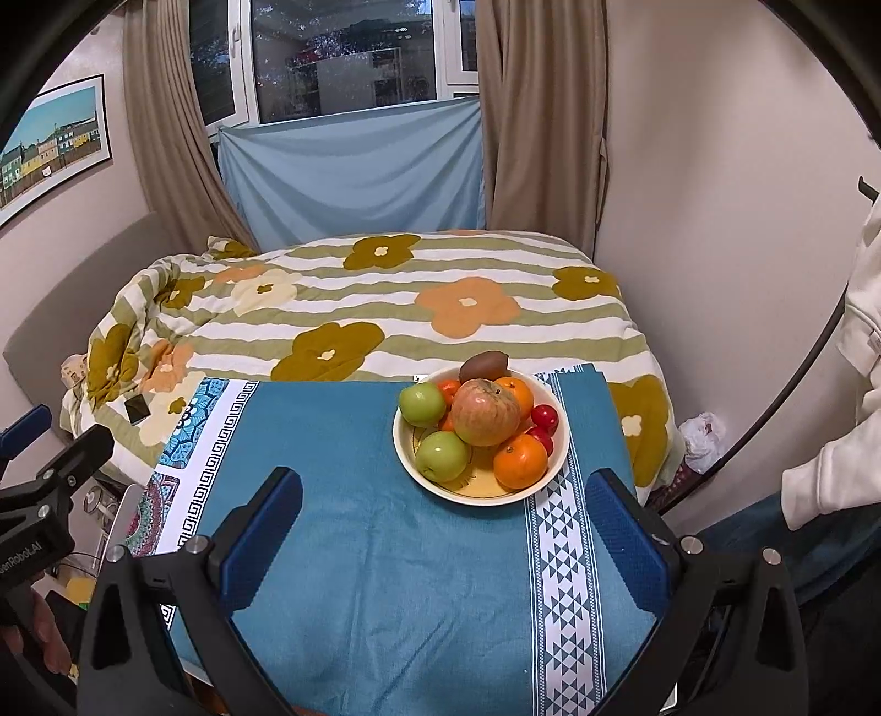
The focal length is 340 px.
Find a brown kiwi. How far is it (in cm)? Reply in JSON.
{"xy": [483, 365], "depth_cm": 40.1}
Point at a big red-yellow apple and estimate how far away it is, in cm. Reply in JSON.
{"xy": [486, 412], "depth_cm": 31.1}
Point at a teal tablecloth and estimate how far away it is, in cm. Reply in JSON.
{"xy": [386, 551], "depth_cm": 30.5}
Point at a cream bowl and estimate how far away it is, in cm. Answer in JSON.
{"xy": [555, 464], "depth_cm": 33.3}
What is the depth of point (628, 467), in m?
0.345
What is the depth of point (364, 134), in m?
1.197
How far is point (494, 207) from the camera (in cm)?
135.0
